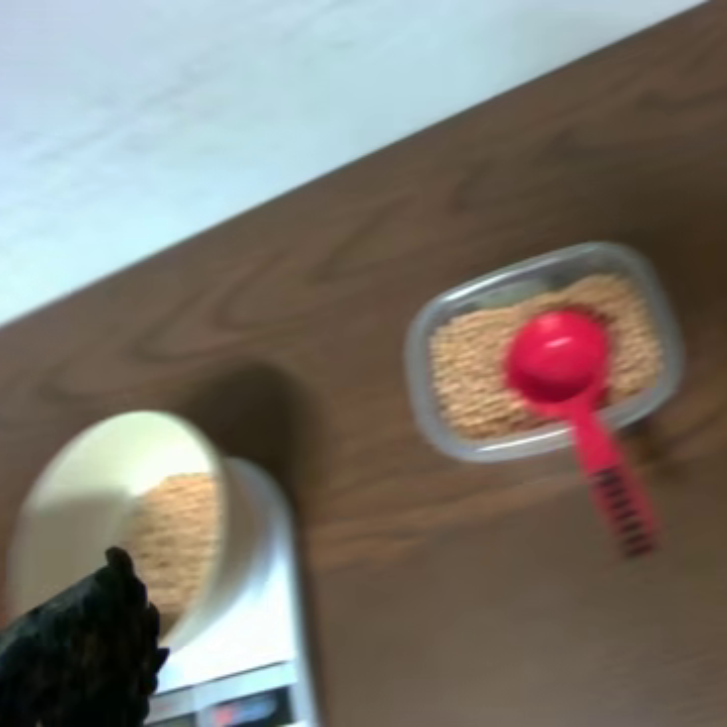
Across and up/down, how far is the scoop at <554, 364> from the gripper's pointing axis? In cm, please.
To center the scoop at <554, 364> on the tool axis, the gripper moves 6.1 cm right and 9.9 cm down.
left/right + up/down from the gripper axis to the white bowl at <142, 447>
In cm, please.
The sideways and vertical offset from the gripper's axis to the white bowl at <142, 447> is 22.7 cm left and 18.3 cm down.
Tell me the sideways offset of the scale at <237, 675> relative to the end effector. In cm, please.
Roughly 14.8 cm left for the scale at <237, 675>.
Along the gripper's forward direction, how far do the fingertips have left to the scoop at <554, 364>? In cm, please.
About 29.4 cm along the axis.
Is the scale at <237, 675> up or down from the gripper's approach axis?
To aim directly at the scale at <237, 675>, the end effector must shift, in its own frame, down.
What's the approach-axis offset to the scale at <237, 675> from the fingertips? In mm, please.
About 241 mm.
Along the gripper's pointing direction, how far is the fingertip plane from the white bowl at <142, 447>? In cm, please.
Something like 33.1 cm.
